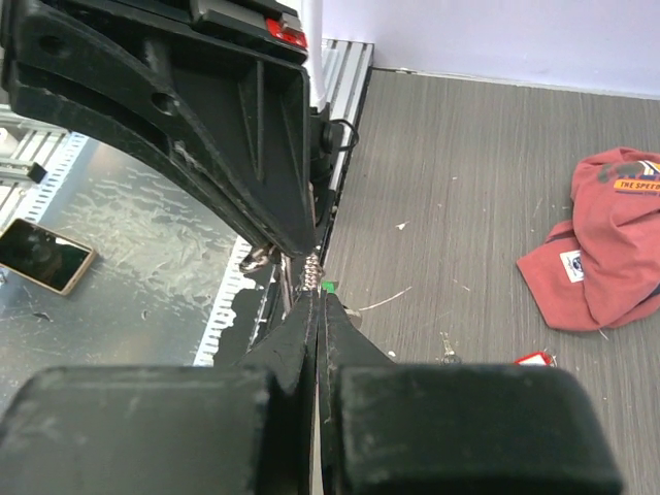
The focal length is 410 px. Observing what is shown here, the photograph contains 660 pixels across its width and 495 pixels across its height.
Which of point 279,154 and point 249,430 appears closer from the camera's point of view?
point 249,430

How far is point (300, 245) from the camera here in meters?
0.168

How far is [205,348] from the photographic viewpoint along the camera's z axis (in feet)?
1.776

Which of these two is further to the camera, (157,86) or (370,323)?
(370,323)

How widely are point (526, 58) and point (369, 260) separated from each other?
0.487m

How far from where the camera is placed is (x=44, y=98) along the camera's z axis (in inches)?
5.32

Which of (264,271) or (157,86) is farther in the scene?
(264,271)

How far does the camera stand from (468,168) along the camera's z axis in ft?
2.096

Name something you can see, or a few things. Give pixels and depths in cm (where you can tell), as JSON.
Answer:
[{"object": "red-tagged key", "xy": [534, 359]}, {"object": "red cap", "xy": [603, 248], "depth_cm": 47.5}, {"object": "green tag", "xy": [327, 287]}]

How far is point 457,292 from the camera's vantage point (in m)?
0.552

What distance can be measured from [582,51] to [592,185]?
31.0cm

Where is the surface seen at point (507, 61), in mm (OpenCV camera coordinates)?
(334, -348, 731)

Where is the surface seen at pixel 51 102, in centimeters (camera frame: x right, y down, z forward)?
(-9.4, -5.1, 13.7)

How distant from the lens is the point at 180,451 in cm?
3.0

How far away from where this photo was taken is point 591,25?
64.6 cm

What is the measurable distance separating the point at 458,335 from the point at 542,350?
4.15 inches

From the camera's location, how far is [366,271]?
57.5 centimetres

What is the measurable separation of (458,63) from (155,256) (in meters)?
0.642
